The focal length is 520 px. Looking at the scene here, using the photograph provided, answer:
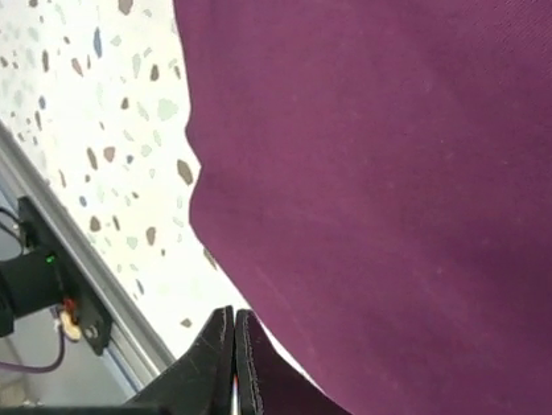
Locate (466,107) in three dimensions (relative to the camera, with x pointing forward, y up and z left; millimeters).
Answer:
(159, 29, -56)

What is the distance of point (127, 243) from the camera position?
430 mm

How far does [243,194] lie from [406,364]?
0.099 meters

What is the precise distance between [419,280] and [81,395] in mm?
599

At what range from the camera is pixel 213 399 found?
0.079 metres

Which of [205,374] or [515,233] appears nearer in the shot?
[205,374]

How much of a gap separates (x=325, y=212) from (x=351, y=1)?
0.241ft

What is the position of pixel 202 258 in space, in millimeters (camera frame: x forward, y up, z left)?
(351, -35, 50)

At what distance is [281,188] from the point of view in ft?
0.710

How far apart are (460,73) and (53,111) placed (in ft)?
1.316

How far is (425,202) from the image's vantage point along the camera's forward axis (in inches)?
6.86

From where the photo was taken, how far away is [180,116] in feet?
1.074

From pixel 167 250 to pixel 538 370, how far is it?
0.910 ft

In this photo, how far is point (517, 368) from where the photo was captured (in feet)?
0.533

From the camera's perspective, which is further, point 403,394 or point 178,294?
point 178,294

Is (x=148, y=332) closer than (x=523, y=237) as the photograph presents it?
No

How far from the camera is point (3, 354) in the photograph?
852 millimetres

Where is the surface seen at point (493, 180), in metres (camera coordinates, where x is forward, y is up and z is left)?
(0.158, 0.008, -0.064)

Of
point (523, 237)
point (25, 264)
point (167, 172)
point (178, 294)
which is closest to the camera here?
point (523, 237)

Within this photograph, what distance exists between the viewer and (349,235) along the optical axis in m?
0.198

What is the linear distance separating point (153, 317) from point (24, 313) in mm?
170

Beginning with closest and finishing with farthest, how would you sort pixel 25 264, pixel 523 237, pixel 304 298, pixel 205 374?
1. pixel 205 374
2. pixel 523 237
3. pixel 304 298
4. pixel 25 264

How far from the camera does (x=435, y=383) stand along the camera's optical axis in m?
0.184
